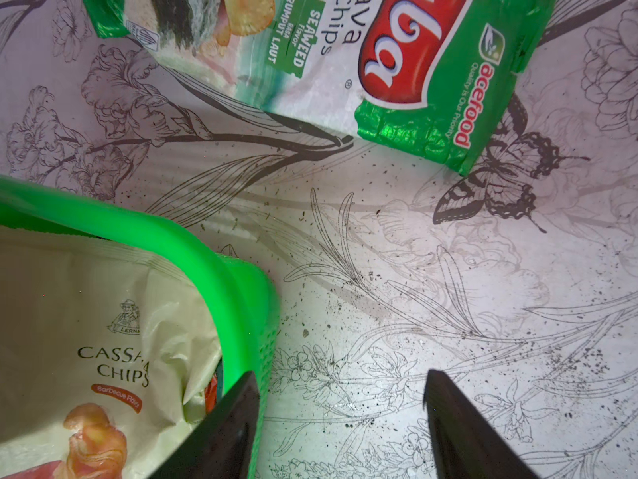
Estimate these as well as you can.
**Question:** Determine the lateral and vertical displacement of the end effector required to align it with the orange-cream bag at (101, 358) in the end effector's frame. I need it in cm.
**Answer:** The gripper should go 19.4 centimeters to the left and 9.0 centimeters down.

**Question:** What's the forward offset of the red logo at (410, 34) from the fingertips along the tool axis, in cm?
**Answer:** Roughly 13.0 centimeters.

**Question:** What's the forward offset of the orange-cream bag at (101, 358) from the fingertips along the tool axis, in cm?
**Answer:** Approximately 8.6 centimeters.

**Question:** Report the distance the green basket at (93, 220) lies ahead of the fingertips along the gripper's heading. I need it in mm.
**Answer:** 57 millimeters more.

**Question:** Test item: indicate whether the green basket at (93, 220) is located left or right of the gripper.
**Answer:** Confirmed: left.

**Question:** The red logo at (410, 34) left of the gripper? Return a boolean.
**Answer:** False

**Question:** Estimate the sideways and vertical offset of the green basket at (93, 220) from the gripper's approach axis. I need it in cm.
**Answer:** Aligning the claw with the green basket at (93, 220) in the gripper's own frame takes 12.4 centimeters to the left and 3.5 centimeters up.

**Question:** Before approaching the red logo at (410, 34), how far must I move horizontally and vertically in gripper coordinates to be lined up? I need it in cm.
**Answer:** To line the gripper up with the red logo at (410, 34) in its own frame, it should move 3.8 centimeters to the right and 11.6 centimeters up.

